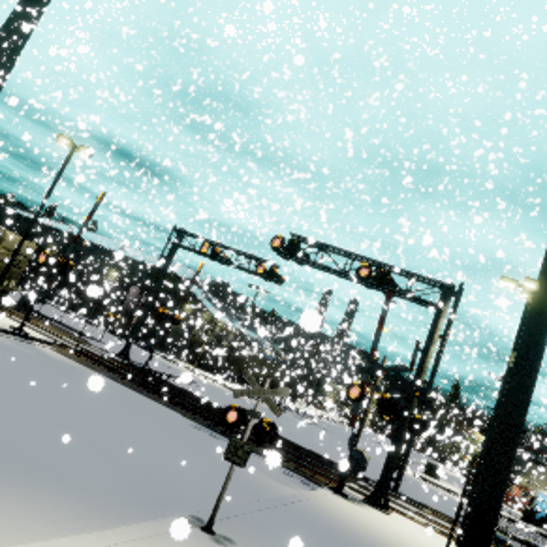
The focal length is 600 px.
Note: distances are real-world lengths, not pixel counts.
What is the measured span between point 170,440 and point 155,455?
3144mm

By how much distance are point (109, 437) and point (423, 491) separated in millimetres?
27235

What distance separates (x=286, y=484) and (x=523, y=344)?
61.1 ft

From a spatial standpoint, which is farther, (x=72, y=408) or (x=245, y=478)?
(x=245, y=478)

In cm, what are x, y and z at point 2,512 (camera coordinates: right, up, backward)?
(-386, -330, -923)

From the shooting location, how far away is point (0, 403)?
1536 cm

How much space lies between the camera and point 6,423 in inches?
543

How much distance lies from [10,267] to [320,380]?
46.2m

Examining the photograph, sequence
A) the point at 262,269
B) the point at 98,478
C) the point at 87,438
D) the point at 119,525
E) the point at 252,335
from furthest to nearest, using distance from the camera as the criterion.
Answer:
the point at 252,335 > the point at 262,269 > the point at 87,438 > the point at 98,478 > the point at 119,525

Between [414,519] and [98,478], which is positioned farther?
[414,519]

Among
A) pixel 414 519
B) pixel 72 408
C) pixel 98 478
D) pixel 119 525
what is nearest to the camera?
pixel 119 525

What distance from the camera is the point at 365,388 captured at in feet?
76.9

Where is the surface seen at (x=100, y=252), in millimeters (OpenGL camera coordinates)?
(-20121, 2894, -70622)

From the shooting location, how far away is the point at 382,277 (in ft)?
81.7

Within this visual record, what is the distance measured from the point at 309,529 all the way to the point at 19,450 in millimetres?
7029

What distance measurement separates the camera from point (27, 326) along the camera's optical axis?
105 ft

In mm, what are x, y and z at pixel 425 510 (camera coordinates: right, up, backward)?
(6750, -10166, -28459)

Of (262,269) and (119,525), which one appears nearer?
(119,525)

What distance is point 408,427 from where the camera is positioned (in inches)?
920

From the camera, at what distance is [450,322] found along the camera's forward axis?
24.1 meters

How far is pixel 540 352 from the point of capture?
450cm

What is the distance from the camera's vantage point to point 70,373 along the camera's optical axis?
2517 cm

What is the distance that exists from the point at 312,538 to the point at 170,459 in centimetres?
482
